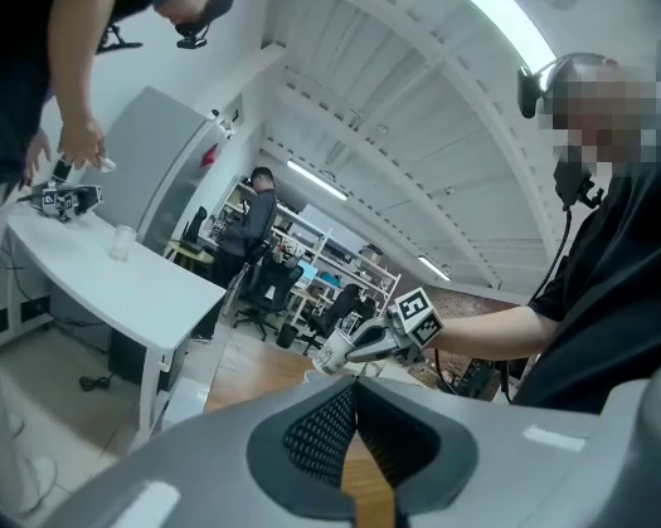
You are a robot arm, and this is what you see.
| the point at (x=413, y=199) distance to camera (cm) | 262 |
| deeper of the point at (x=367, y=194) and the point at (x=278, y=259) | point at (x=367, y=194) |
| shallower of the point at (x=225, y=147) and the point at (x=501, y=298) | point at (x=225, y=147) |
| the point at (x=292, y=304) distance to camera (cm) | 330 |
